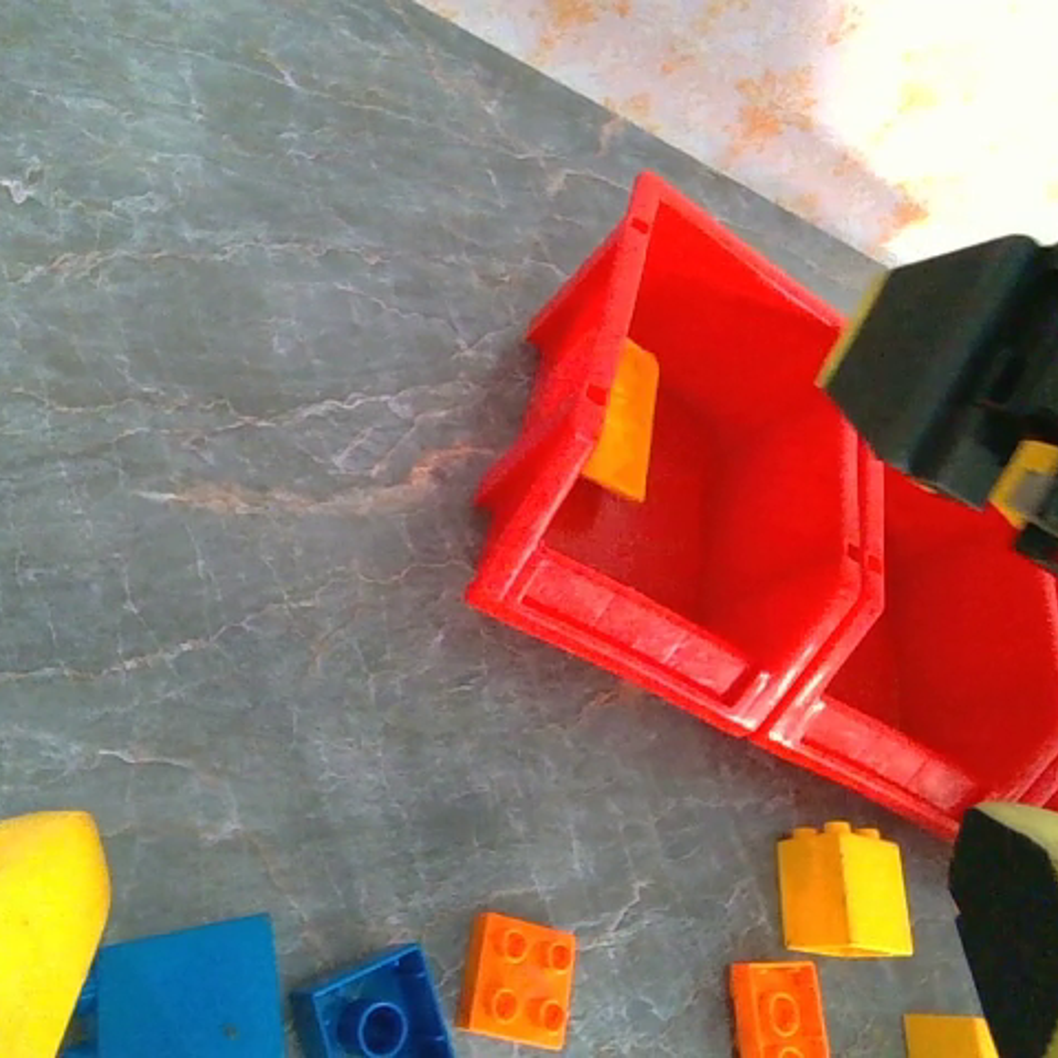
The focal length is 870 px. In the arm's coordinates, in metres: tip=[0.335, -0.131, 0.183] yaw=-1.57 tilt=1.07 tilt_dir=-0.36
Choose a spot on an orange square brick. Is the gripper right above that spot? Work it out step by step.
Orange square brick: at (514, 1001)
Spot straight below the gripper: (200, 934)
Error right in the image ≈ 0.095 m
Error up in the image ≈ -0.012 m
Image right, in the arm's axes = (cos(yaw), sin(yaw)) = (cos(-1.57), sin(-1.57)) = (0.001, -1.000)
Image up, in the arm's axes = (-sin(yaw), cos(yaw)) = (1.000, 0.001)
Move = error right · image right + error up · image up = 0.095 · (0.001, -1.000) + (-0.012) · (1.000, 0.001) = (-0.012, -0.095) m
Target = tip + move = (0.335, -0.131) + (-0.012, -0.095) = (0.323, -0.226) m
Distance to move = √((-0.012)² + (-0.095)²) = 0.096 m
Lined up (within 0.02 m)? 0.096 ≥ 0.02, so no
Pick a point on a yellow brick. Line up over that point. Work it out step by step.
Yellow brick: at (843, 876)
Spot straight below the gripper: (200, 934)
Error right in the image ≈ 0.219 m
Error up in the image ≈ 0.028 m
Image right, in the arm's axes = (cos(yaw), sin(yaw)) = (cos(-1.57), sin(-1.57)) = (0.001, -1.000)
Image up, in the arm's axes = (-sin(yaw), cos(yaw)) = (1.000, 0.001)
Move = error right · image right + error up · image up = 0.219 · (0.001, -1.000) + 0.028 · (1.000, 0.001) = (0.028, -0.219) m
Target = tip + move = (0.335, -0.131) + (0.028, -0.219) = (0.363, -0.350) m
Distance to move = √(0.028² + (-0.219)²) = 0.221 m
Lined up to begin with (within 0.02 m)? 0.221 ≥ 0.02, so no
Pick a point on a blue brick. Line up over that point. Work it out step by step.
Blue brick: at (378, 1008)
Spot straight below the gripper: (200, 934)
Error right in the image ≈ 0.051 m
Error up in the image ≈ -0.014 m
Image right, in the arm's axes = (cos(yaw), sin(yaw)) = (cos(-1.57), sin(-1.57)) = (0.001, -1.000)
Image up, in the arm's axes = (-sin(yaw), cos(yaw)) = (1.000, 0.001)
Move = error right · image right + error up · image up = 0.051 · (0.001, -1.000) + (-0.014) · (1.000, 0.001) = (-0.014, -0.051) m
Target = tip + move = (0.335, -0.131) + (-0.014, -0.051) = (0.321, -0.182) m
Distance to move = √((-0.014)² + (-0.051)²) = 0.053 m
Lined up to begin with (within 0.02 m)? 0.053 ≥ 0.02, so no
